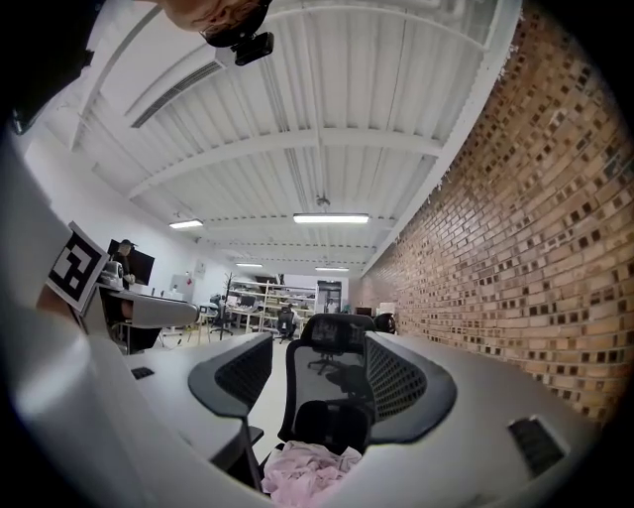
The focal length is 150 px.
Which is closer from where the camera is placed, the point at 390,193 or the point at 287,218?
the point at 390,193

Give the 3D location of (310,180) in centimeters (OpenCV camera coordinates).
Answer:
(-13.8, -114.7, 209.4)

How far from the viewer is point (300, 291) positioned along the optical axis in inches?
205.13

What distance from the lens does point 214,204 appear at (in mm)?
2718

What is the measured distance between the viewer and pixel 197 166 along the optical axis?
4.997 ft

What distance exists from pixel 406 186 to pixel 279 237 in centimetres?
334.0

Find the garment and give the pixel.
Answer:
(307, 471)

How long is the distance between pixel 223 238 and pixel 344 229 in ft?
12.813

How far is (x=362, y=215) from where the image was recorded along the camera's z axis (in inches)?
84.84

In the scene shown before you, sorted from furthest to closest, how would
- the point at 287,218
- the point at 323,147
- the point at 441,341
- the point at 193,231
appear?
the point at 193,231, the point at 287,218, the point at 323,147, the point at 441,341

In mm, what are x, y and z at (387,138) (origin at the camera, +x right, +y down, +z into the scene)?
(708, -1232, 1240)

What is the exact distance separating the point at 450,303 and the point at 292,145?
2.241 metres

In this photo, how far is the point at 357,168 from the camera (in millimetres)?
1807

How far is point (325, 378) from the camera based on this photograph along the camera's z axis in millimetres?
564

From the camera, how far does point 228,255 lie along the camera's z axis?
219.19 inches

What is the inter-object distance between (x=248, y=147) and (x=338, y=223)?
2.260 m

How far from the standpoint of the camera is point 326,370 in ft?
1.908

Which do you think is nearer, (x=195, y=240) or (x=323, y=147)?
(x=323, y=147)
